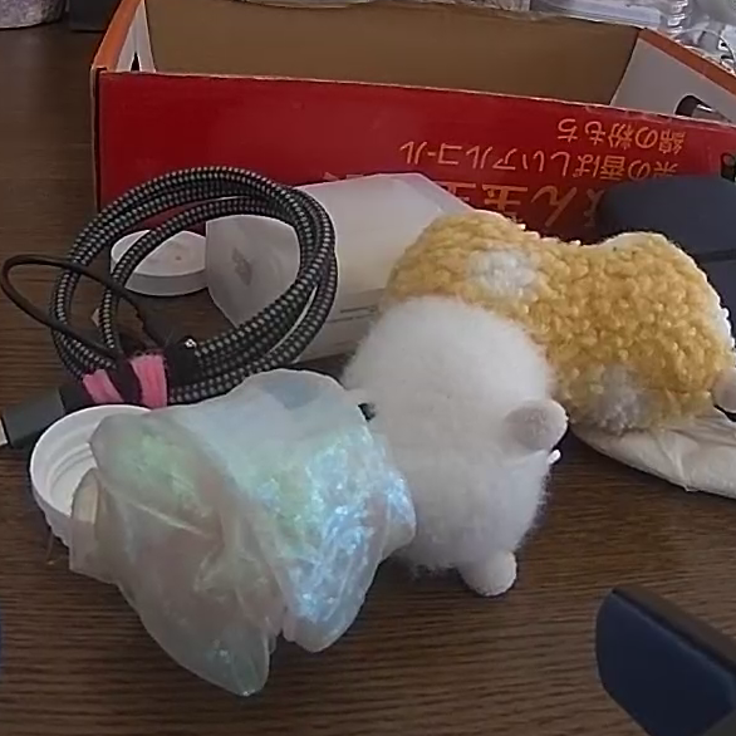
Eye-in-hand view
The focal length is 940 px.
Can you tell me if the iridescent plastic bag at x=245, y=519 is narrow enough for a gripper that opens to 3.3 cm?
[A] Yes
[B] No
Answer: B
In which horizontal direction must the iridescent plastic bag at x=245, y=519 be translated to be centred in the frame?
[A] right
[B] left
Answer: A
